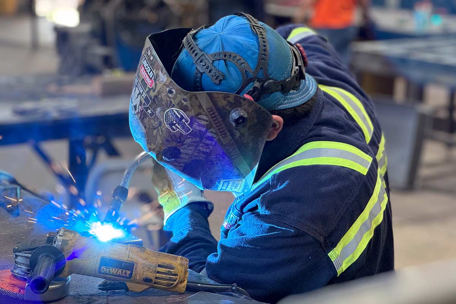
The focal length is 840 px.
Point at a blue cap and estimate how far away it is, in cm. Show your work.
Pixel: (249, 50)
Opposite edges: (183, 49), (316, 83)
Apparent size = sqrt((316 - 183)^2 + (83 - 49)^2) = 137 px
Actual size: about 24.1 cm
Depth = focal length * actual size / apparent size = 840 * 24.1 / 137 = 147.8 cm
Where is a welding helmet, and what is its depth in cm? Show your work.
Pixel: (206, 116)
Opposite edges: (137, 69), (263, 143)
Apparent size = sqrt((263 - 137)^2 + (143 - 69)^2) = 146 px
Actual size: about 25.5 cm
Depth = focal length * actual size / apparent size = 840 * 25.5 / 146 = 146.7 cm
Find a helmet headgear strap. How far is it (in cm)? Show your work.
Pixel: (244, 66)
Opposite edges: (189, 54), (304, 75)
Apparent size = sqrt((304 - 189)^2 + (75 - 54)^2) = 117 px
Actual size: about 20.4 cm
Depth = focal length * actual size / apparent size = 840 * 20.4 / 117 = 146.5 cm
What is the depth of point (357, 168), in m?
1.469
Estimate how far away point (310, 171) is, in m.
1.453
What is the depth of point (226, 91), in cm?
145.4
